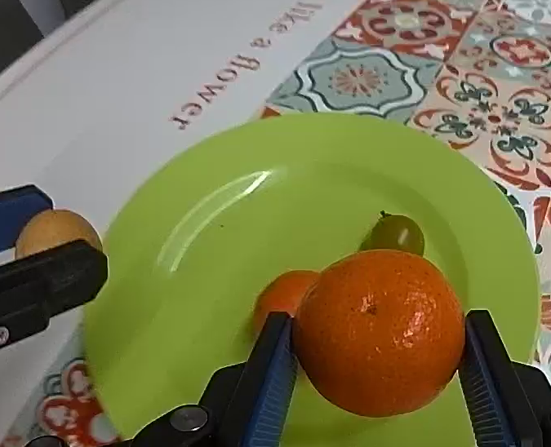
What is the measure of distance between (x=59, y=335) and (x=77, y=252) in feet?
0.506

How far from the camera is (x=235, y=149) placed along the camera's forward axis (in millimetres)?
292

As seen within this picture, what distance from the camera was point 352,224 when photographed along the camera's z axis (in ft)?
0.862

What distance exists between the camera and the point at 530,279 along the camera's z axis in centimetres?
20.6

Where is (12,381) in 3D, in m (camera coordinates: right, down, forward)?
(-0.150, 0.088, 0.245)

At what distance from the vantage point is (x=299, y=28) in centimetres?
40.3

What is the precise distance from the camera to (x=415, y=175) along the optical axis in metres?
0.262

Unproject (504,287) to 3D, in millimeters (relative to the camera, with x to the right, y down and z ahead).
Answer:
(103, 31, 210)

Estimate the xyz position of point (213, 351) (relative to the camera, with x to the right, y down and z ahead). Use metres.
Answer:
(-0.031, 0.060, 0.233)

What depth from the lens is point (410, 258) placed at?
114mm

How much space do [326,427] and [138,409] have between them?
0.082m

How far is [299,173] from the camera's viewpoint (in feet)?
0.936

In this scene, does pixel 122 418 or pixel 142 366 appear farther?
pixel 142 366

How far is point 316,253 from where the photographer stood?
25.7 centimetres

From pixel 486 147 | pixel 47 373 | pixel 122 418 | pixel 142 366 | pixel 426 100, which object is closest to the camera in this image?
pixel 122 418

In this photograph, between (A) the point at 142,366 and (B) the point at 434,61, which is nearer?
(A) the point at 142,366

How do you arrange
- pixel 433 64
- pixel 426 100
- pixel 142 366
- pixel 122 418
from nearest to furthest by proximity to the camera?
pixel 122 418 < pixel 142 366 < pixel 426 100 < pixel 433 64

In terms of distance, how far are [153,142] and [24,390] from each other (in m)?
0.184

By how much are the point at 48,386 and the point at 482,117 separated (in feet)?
1.013

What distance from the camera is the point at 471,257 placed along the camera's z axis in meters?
0.227

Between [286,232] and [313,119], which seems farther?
[313,119]

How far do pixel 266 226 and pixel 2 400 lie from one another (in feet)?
0.598

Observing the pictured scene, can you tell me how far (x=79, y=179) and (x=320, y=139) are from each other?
17.0cm
